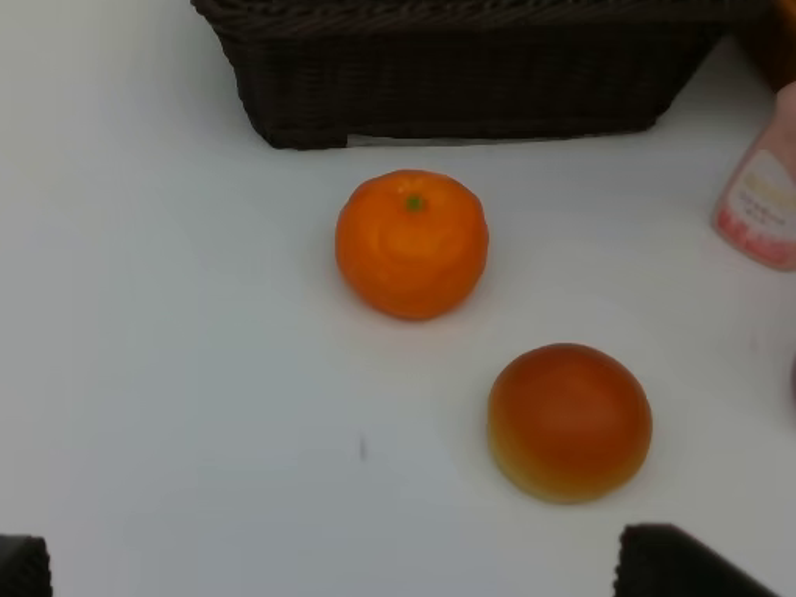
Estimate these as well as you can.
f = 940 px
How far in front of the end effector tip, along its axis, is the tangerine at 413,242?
It's 291 millimeters.
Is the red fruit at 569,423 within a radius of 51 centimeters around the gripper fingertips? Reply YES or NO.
YES
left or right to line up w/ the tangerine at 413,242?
Right, judging by the image.
